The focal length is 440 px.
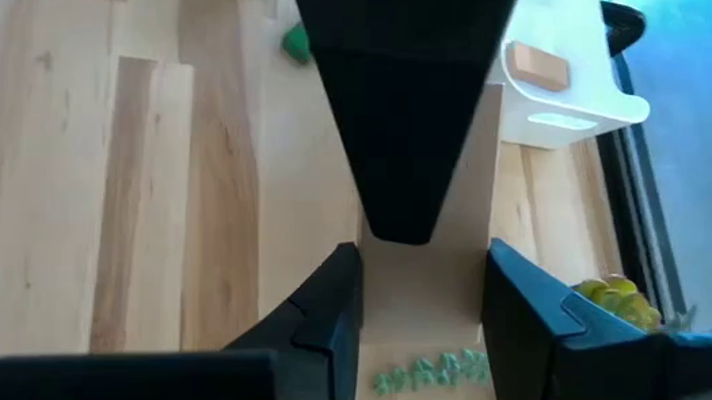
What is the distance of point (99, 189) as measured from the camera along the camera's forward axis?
26.0 centimetres

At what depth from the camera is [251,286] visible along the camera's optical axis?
278mm

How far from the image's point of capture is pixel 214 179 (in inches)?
11.20

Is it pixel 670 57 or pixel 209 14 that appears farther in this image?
pixel 670 57

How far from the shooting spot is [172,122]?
0.283 m

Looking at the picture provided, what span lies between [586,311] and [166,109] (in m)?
0.277

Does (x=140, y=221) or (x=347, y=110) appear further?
(x=140, y=221)

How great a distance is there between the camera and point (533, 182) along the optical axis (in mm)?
380

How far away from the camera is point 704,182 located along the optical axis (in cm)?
194.5

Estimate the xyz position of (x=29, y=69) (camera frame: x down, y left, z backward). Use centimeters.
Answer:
(-7.7, 19.2, -26.1)

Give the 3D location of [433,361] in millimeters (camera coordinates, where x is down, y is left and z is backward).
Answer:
(111, -53, -304)

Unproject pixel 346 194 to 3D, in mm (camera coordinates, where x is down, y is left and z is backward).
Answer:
(-4, 6, -315)

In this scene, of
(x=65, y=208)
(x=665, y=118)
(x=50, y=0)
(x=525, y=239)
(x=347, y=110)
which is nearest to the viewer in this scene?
(x=347, y=110)

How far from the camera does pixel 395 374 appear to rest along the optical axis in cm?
29.2

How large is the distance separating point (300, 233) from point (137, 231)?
0.319 feet

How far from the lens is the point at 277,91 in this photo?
31.4 cm

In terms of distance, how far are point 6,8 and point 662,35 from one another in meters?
2.630

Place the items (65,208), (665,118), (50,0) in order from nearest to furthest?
(65,208) < (50,0) < (665,118)

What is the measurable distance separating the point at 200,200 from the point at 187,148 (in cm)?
3.5

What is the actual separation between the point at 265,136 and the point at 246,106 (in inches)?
0.96

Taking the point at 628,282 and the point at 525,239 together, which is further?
the point at 525,239

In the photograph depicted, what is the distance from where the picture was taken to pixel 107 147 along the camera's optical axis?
266 millimetres

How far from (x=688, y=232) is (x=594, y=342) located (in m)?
2.260
